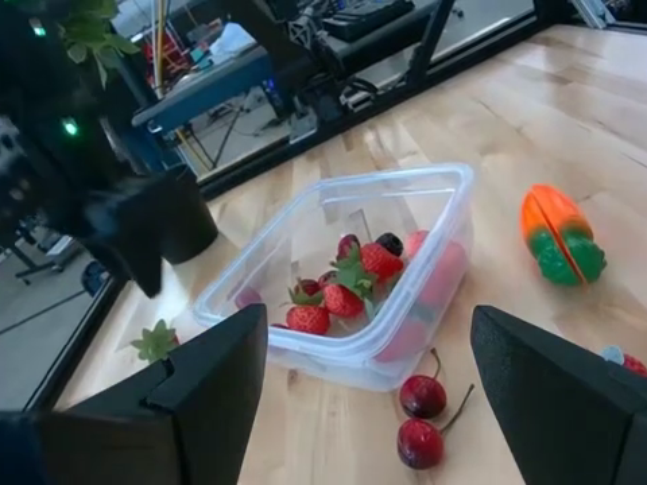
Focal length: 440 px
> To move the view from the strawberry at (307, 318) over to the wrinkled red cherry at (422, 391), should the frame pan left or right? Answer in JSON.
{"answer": "right"}
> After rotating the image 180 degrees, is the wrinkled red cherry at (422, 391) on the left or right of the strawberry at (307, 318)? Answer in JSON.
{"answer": "left"}
